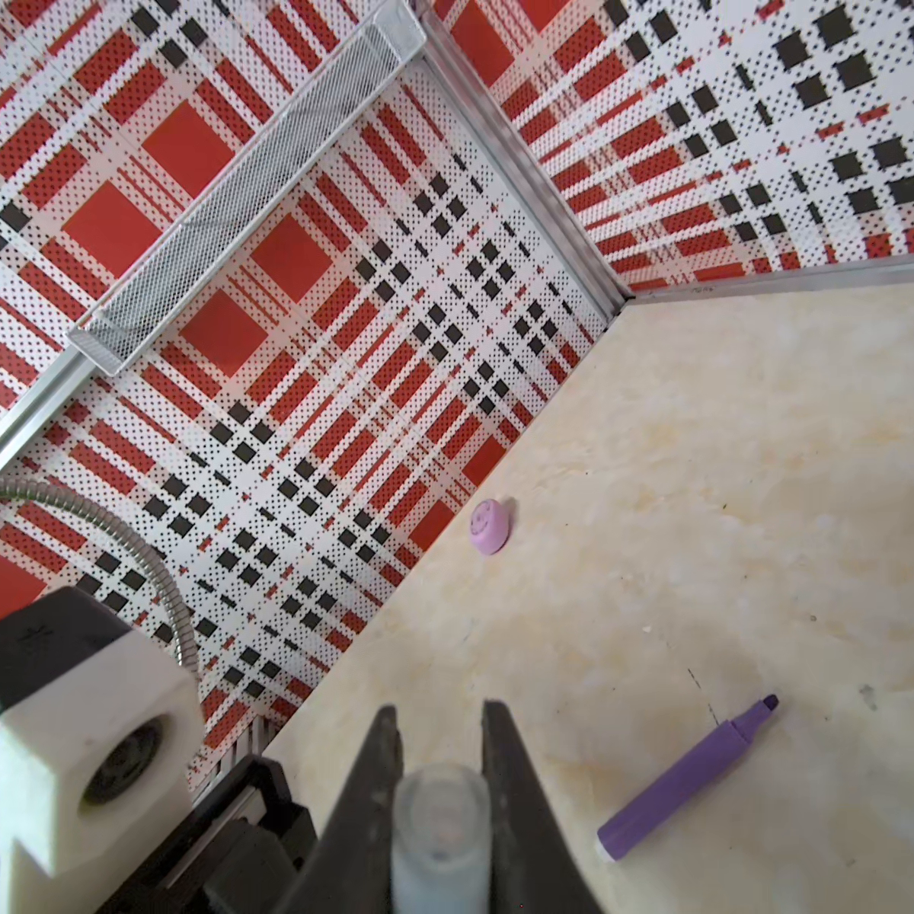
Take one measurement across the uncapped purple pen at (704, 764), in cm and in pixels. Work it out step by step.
Physical size ≈ 11.9 cm
Edges: (604, 851), (778, 701)
Size in the image = √((778 − 604)² + (851 − 701)²) = 230 px
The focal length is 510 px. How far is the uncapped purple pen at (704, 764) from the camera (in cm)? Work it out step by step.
Depth = focal length × physical size ÷ size in the image = 510 × 11.9 ÷ 230 = 26.4 cm
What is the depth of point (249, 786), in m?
0.175
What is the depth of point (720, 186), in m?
0.508
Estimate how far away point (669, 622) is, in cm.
34.6
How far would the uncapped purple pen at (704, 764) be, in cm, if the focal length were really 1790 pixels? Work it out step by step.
Depth = focal length × physical size ÷ size in the image = 1790 × 11.9 ÷ 230 = 92.6 cm
